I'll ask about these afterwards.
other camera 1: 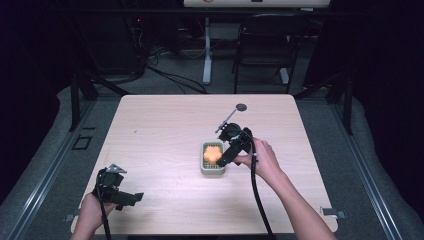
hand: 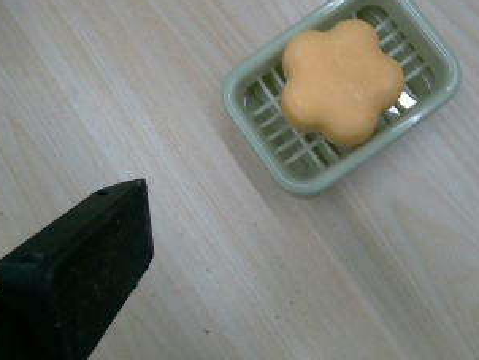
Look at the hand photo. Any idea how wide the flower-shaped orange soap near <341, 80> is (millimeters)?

59 mm

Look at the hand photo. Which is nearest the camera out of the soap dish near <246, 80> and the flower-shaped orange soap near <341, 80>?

the flower-shaped orange soap

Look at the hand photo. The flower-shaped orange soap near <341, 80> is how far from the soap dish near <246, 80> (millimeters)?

57 mm

